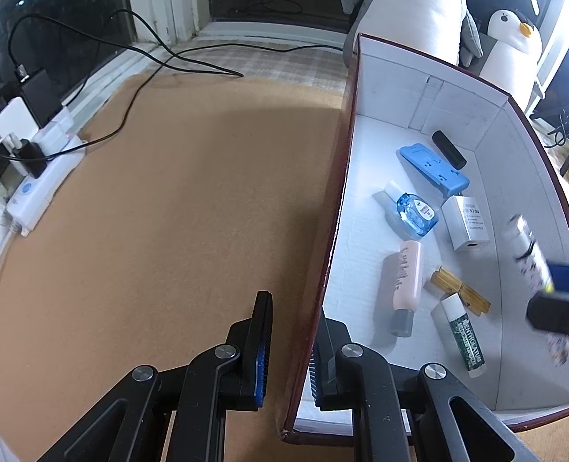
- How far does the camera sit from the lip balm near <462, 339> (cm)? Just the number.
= 16.0
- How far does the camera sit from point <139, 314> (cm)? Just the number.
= 17.1
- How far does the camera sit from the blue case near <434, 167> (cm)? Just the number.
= 23.8
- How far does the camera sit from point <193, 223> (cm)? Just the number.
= 21.1
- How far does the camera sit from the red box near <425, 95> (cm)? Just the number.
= 24.6
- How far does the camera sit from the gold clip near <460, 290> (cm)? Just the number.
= 17.9
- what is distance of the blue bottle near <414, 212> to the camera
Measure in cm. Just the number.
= 20.9
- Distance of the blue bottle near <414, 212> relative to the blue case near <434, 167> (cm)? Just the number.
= 7.1
